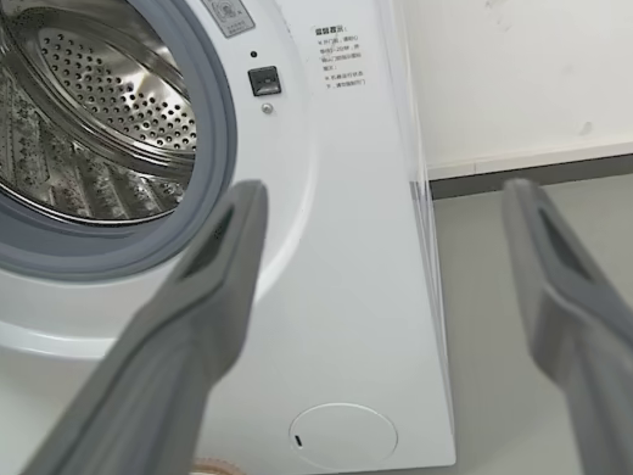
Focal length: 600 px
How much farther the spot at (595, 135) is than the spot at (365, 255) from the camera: 518 millimetres.
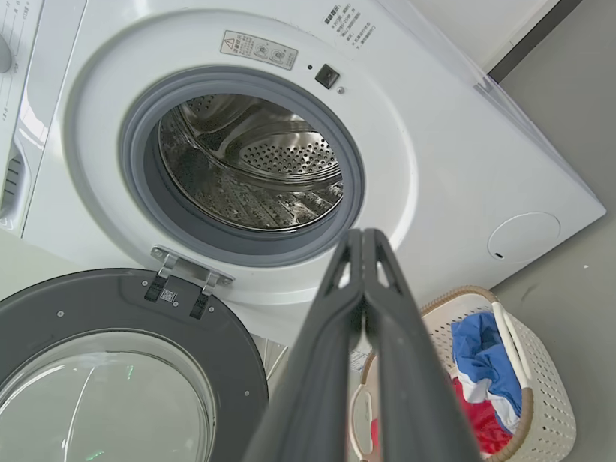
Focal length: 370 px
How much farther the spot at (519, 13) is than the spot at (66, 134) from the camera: 323 millimetres.
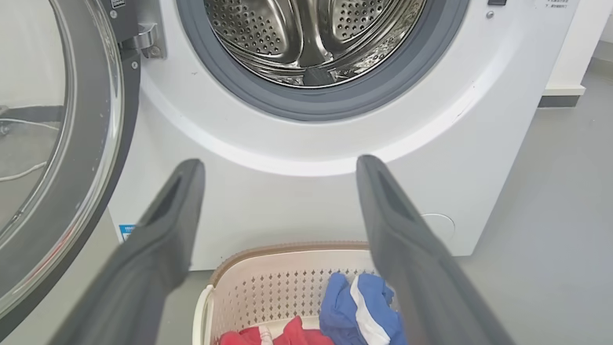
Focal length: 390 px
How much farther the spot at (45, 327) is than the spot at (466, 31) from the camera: 132 millimetres.
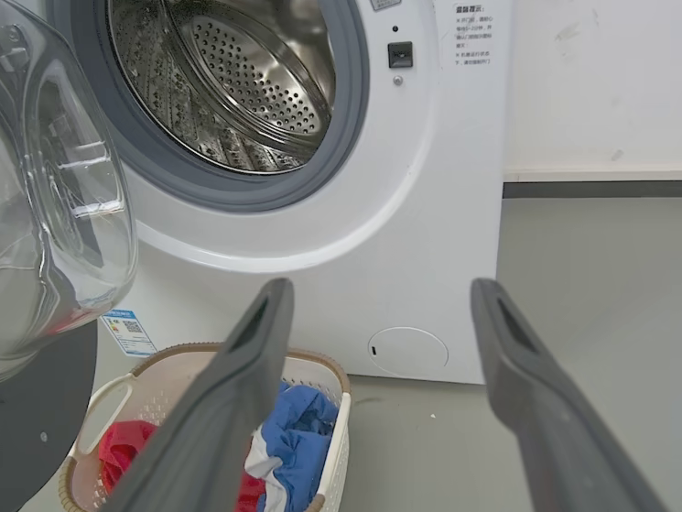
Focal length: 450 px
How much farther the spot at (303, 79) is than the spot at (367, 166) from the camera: 342 millimetres.
